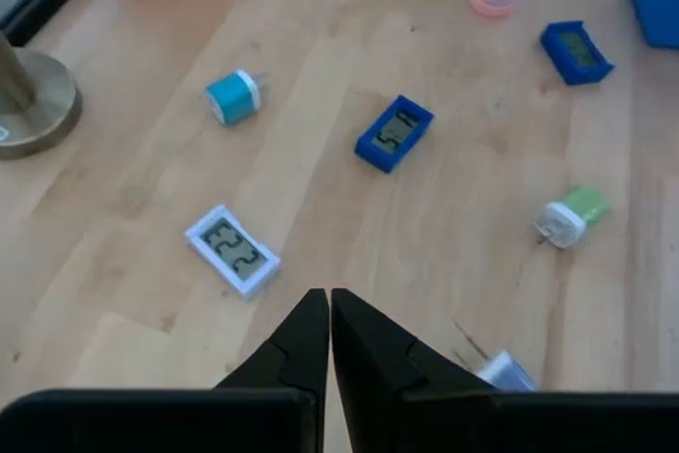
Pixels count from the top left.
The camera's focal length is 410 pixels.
Tell me the actual length of the white display seen at x=239, y=257. Tell me briefly. Answer: The actual length of the white display seen at x=239, y=257 is close to 6.3 cm.
Planning a pinch grasp on the white display seen at x=239, y=257: how wide is it? Tell me briefly. Answer: The white display seen at x=239, y=257 has a width of 3.3 cm.
What is the depth value of the white display seen at x=239, y=257? Tell me briefly. Answer: The white display seen at x=239, y=257 has a depth from the camera of 27.6 cm.
